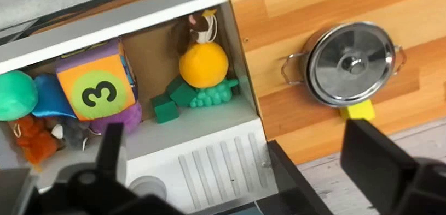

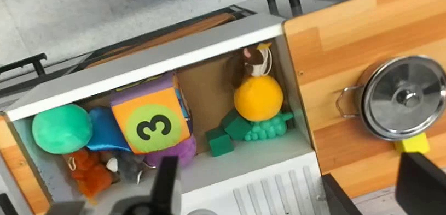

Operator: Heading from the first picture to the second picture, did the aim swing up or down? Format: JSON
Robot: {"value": "up"}
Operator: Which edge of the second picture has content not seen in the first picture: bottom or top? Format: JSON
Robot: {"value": "top"}
